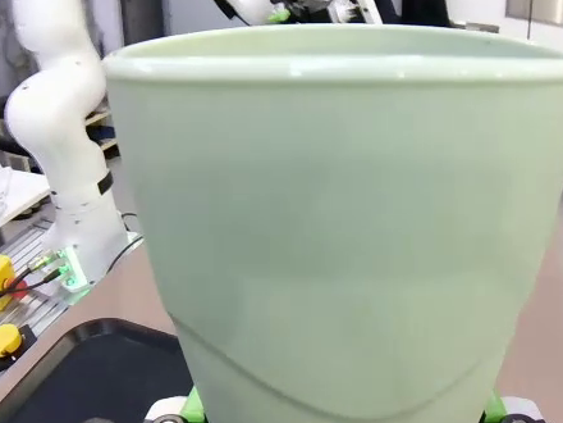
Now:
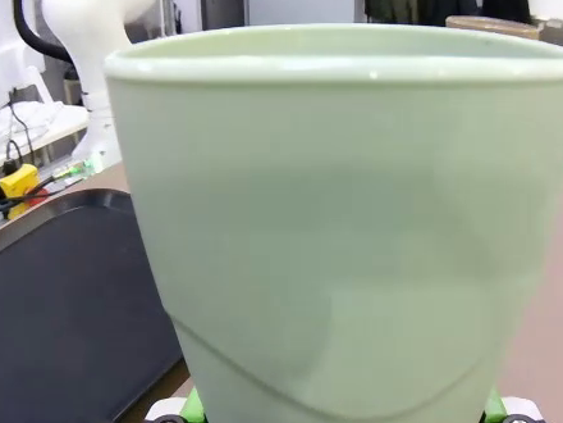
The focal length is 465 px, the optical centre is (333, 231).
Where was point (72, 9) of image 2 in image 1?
[36, 121]
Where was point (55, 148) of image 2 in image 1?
[15, 221]
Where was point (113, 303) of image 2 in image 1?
out of view
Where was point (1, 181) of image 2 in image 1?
out of view
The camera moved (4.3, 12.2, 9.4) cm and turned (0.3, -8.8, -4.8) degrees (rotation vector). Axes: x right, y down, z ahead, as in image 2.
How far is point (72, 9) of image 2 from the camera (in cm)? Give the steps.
Same point in image 1: (36, 121)
Lens distortion: too large to triangulate
Estimated depth ≈ 52.3 cm
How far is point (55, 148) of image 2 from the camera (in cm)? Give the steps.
Same point in image 1: (15, 221)
Lens distortion: too large to triangulate
Estimated depth ≈ 92.9 cm
